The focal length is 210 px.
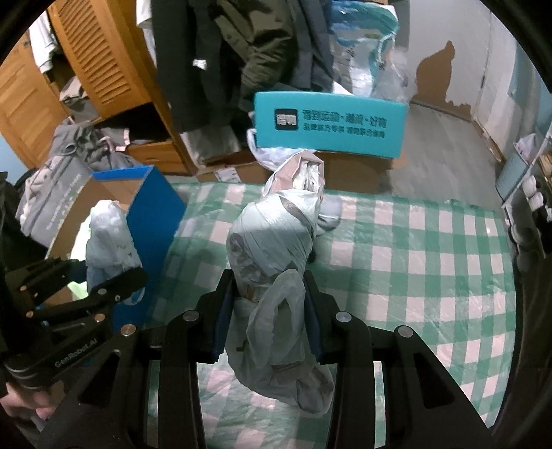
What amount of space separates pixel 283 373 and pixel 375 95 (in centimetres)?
51.9

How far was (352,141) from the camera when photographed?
42.1cm

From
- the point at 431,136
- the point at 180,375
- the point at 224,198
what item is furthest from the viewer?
the point at 431,136

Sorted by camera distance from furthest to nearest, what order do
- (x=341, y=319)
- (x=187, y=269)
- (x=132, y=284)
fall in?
(x=187, y=269) → (x=132, y=284) → (x=341, y=319)

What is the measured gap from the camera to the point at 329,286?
26.5cm

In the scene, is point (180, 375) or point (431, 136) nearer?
point (180, 375)

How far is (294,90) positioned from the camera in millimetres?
423

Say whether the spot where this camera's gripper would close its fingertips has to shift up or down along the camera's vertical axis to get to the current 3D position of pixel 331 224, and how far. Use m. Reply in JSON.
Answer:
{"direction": "up", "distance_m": 0.035}

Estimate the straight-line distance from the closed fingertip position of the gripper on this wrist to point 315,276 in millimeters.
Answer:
163

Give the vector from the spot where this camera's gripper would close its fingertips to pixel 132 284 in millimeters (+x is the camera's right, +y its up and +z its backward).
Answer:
(-101, -9, -2)

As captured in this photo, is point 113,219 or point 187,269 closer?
point 113,219

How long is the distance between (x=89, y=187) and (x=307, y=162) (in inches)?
17.63

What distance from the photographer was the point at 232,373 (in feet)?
0.706

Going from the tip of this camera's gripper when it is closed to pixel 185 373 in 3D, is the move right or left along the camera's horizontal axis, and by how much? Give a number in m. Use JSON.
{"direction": "left", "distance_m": 0.025}

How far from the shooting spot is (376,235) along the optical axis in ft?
0.919

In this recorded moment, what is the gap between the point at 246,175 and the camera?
2.375ft

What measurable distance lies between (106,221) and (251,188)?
24.9 centimetres

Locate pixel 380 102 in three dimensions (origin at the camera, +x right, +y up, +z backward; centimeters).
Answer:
(23.7, 25.4, -34.7)

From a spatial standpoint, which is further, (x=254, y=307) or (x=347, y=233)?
(x=347, y=233)

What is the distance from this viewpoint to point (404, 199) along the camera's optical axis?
283 mm

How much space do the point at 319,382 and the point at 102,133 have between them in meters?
1.261

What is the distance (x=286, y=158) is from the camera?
18.45 inches

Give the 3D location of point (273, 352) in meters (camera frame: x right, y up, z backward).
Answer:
(0.003, -0.066, -0.096)

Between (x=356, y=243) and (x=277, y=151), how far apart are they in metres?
0.293

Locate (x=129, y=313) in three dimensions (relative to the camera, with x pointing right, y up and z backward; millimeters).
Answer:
(-193, -126, -234)

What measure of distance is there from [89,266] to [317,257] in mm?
265

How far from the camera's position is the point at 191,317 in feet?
0.245
